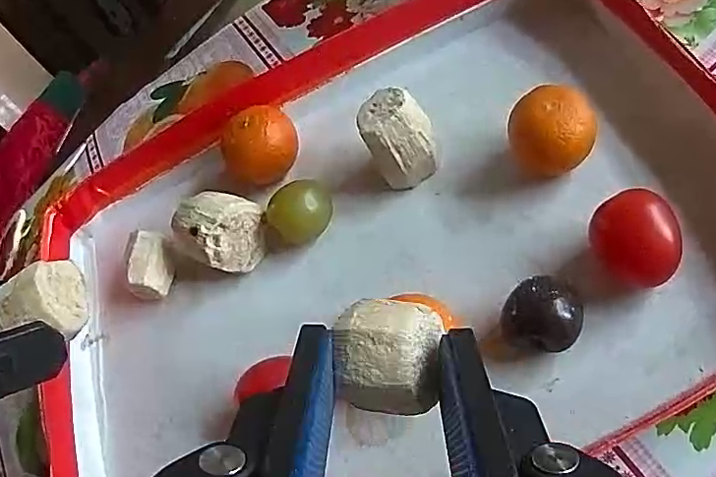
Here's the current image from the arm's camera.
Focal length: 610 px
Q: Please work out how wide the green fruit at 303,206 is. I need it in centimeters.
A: About 2.7 centimeters.
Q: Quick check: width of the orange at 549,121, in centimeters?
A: I'd say 3.4 centimeters.
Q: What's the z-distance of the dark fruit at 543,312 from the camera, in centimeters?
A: 18.7 centimeters or so.
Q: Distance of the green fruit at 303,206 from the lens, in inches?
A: About 9.5 inches from the camera.
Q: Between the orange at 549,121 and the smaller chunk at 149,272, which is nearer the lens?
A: The orange, by the look of it.
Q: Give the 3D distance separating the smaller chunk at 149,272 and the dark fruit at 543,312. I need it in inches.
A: Roughly 6.5 inches in a straight line.
